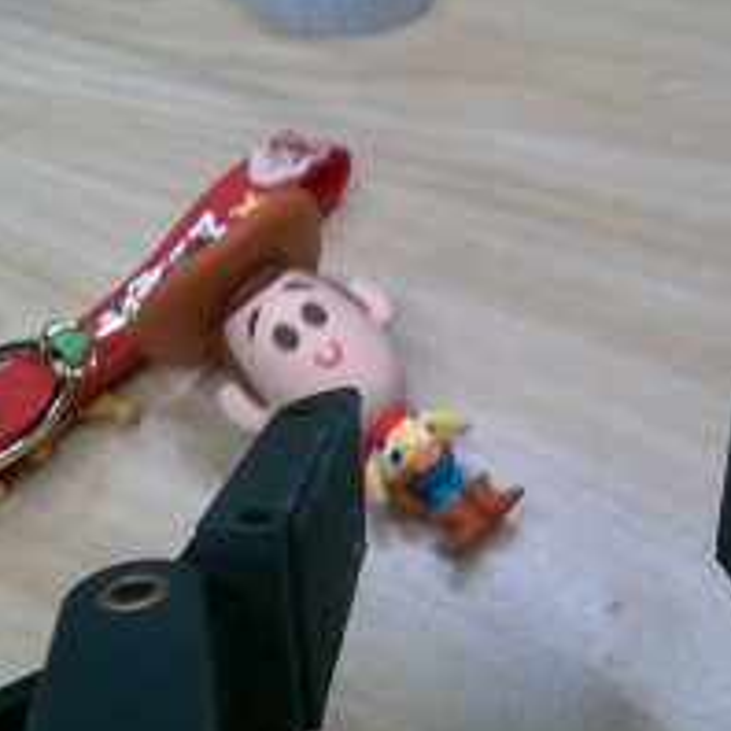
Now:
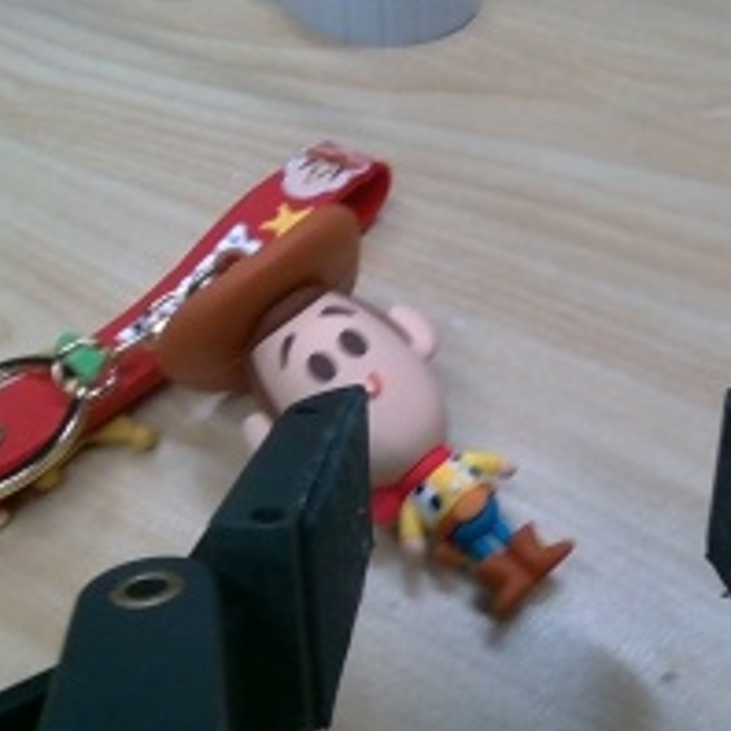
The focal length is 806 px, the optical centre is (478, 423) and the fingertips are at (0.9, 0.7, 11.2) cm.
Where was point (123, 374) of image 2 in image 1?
[105, 354]
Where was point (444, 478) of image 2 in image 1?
[402, 434]
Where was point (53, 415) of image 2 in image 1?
[41, 394]
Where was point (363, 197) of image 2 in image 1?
[325, 182]
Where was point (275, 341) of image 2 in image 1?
[242, 316]
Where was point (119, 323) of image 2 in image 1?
[101, 308]
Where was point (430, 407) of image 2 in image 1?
[389, 372]
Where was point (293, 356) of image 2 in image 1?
[259, 329]
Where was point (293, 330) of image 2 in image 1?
[258, 305]
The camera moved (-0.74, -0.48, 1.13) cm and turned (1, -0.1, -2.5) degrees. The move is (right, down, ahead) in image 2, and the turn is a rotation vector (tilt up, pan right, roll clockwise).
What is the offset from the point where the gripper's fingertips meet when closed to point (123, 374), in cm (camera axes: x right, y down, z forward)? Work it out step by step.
Same point in image 1: (105, 354)
Lens distortion: small
Without the rotation = (105, 354) rotated by (-1, 0.1, 2.5) degrees = (110, 352)
Parallax in y = 352 − 374 = -22 px
Pixels from centre = 352 − 423 = -71 px
Depth = (focal length × move down − pixels from centre × move ahead) ÷ parallax = (806 × (-0.48) − (-71) × 1.13) ÷ (-22) = (-386.88 − (-80.23)) ÷ (-22) = -306.65 ÷ (-22) = 13.9 cm
Right of the camera = (x − centre x) × depth ÷ focal length = (123 − 478) × 13.9 ÷ 806 = -6.1 cm
Down from the camera = (y − centre y) × depth ÷ focal length = (374 − 423) × 13.9 ÷ 806 = -0.8 cm
From the fingertips = (right, down, depth) − fingertips = (-6.1, -0.8, 13.9) − (0.9, 0.7, 11.2) = (-7.0, -1.5, 2.7) cm
Would the fingertips close on that exact spot? no
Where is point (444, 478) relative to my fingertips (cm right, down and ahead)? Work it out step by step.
Same point in image 1: (402, 434)
Lens distortion: small
Without the rotation = (402, 434) rotated by (-1, 0.1, 2.5) degrees = (403, 445)
Parallax in x = 403 − 444 = -41 px
Pixels from centre = 403 − 478 = -75 px
Depth = (focal length × move right − pixels from centre × move ahead) ÷ parallax = (806 × (-0.74) − (-75) × 1.13) ÷ (-41) = (-596.44 − (-84.75)) ÷ (-41) = -511.69 ÷ (-41) = 12.5 cm
Right of the camera = (x − centre x) × depth ÷ focal length = (444 − 478) × 12.5 ÷ 806 = -0.5 cm
Down from the camera = (y − centre y) × depth ÷ focal length = (478 − 423) × 12.5 ÷ 806 = 0.9 cm
From the fingertips = (right, down, depth) − fingertips = (-0.5, 0.9, 12.5) − (0.9, 0.7, 11.2) = (-1.4, 0.2, 1.3) cm
Would the fingertips close on that exact spot? maybe
